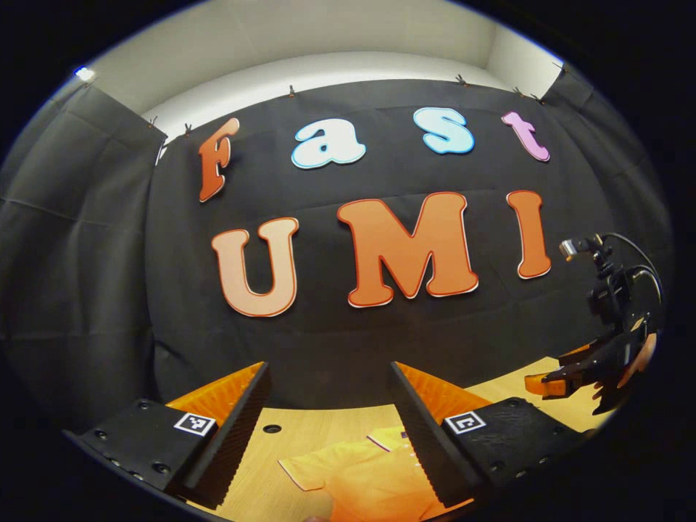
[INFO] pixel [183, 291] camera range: 63 cm
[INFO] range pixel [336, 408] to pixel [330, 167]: 90 cm
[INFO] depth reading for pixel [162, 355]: 53 cm
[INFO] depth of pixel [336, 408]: 63 cm
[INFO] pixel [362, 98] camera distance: 74 cm
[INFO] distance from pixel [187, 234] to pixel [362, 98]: 93 cm
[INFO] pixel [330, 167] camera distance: 69 cm
